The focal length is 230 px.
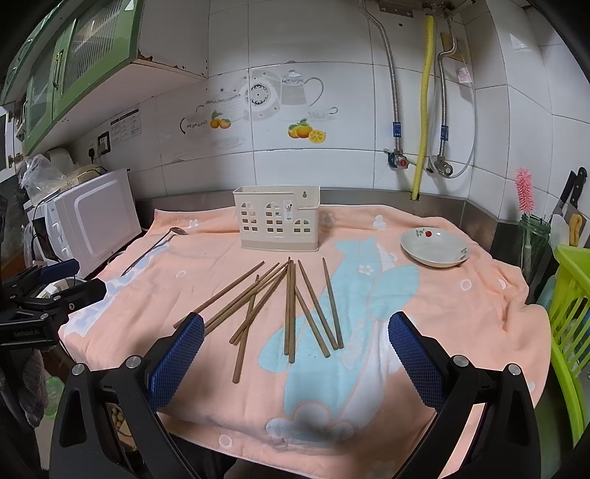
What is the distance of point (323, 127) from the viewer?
0.53m

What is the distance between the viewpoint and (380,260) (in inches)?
19.11

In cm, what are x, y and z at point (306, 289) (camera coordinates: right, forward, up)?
(2.3, 41.1, -7.0)

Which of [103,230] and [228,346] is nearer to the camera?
[228,346]

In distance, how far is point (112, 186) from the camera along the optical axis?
1.663ft

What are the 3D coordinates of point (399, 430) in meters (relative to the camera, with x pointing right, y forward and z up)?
(0.118, 0.175, -0.203)

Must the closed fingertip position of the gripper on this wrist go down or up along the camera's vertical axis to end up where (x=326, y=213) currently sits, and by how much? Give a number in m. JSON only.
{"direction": "up", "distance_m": 0.137}

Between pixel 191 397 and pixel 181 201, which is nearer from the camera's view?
pixel 191 397

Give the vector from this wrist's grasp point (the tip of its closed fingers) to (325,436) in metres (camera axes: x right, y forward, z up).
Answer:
(0.034, 0.060, -0.171)

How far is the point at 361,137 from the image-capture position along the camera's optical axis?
525 mm

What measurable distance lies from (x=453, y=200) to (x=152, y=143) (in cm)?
96.1

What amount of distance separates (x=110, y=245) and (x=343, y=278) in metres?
0.67

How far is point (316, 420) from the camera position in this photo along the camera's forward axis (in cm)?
20.1

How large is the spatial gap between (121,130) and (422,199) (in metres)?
1.04

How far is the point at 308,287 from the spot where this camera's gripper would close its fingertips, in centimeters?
28.6

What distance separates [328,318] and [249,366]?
14.2 cm

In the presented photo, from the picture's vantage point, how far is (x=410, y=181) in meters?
0.56

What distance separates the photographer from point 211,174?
62.5 cm

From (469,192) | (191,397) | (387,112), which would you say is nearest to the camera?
(191,397)

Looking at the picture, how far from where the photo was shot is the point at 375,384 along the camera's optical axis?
0.23 meters

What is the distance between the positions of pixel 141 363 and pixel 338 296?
0.35 metres

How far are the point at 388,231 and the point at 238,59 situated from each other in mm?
643

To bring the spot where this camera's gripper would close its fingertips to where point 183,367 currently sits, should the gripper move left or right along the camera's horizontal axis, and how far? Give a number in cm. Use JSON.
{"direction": "left", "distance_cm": 4.8}

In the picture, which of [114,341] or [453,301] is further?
[453,301]

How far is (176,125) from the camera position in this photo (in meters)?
0.55

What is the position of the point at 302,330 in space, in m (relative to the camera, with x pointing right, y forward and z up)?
(0.013, 0.324, -0.119)

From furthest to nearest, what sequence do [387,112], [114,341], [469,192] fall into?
[469,192]
[387,112]
[114,341]
